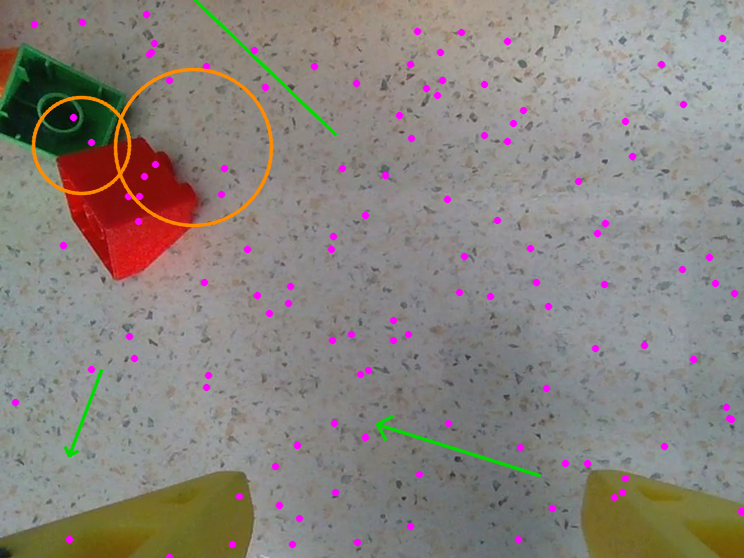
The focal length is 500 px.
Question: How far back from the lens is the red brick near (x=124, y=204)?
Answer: It's about 6.3 inches away.

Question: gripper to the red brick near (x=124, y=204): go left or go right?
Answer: For the red brick near (x=124, y=204), it's left.

